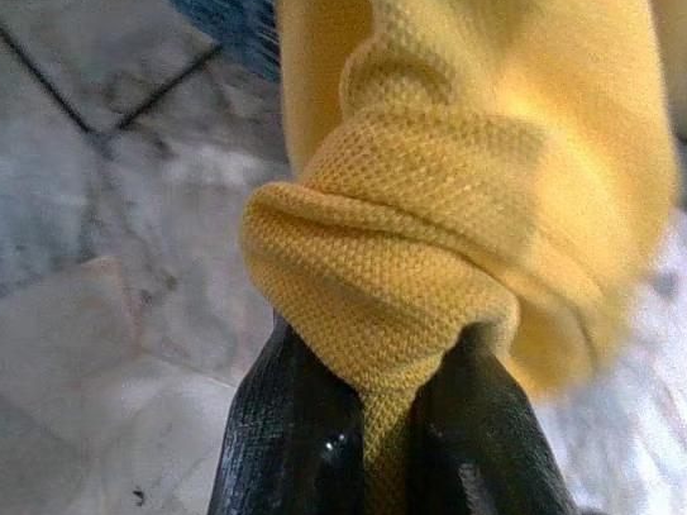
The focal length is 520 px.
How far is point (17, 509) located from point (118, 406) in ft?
0.648

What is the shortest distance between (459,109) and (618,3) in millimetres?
46

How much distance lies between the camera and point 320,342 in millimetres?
64

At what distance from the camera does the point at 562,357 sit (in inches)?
4.31

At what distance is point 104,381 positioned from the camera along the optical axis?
2.585 ft

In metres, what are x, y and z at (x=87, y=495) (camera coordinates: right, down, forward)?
(-0.369, 0.343, 0.718)

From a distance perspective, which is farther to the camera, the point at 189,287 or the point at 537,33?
the point at 189,287

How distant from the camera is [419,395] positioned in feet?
0.210

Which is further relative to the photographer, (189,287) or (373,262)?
(189,287)

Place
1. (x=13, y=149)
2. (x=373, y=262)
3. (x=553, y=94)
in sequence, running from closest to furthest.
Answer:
(x=373, y=262)
(x=553, y=94)
(x=13, y=149)

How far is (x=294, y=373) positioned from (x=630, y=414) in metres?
0.834

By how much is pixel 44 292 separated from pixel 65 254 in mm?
73

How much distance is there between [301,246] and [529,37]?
0.045 metres

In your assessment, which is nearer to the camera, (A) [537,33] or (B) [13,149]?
(A) [537,33]

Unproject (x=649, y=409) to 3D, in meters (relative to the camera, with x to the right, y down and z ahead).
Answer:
(0.446, 0.222, 0.753)

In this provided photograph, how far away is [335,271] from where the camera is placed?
0.200 feet

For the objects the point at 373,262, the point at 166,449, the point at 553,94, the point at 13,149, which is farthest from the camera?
the point at 13,149

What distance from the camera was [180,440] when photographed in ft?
2.420

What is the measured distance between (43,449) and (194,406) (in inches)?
9.55

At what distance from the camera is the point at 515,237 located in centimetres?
6.7

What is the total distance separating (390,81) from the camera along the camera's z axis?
0.062 m

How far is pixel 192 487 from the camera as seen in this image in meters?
0.703

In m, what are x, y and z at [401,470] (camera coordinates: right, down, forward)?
(0.007, 0.027, 0.065)
